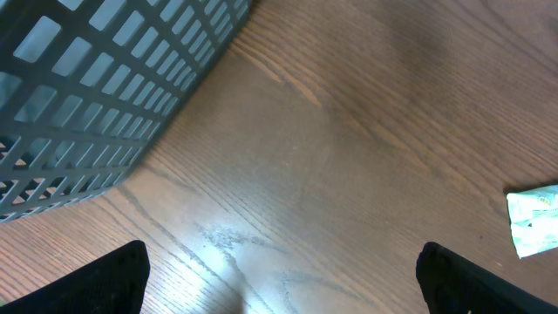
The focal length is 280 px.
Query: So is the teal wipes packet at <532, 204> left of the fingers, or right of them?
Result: right
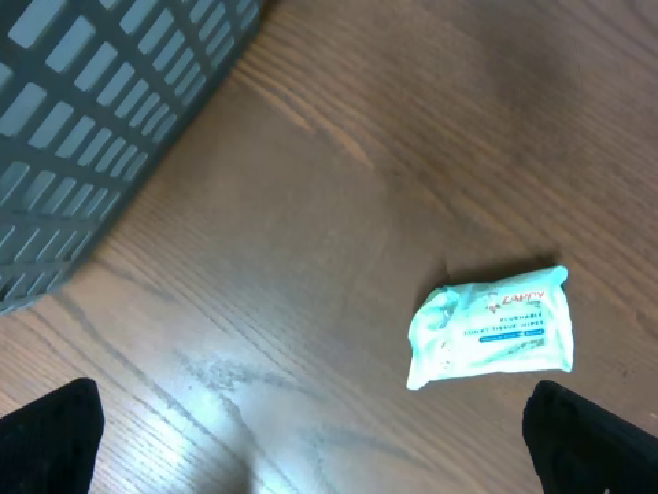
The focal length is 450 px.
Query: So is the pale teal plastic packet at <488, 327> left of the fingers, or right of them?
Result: right
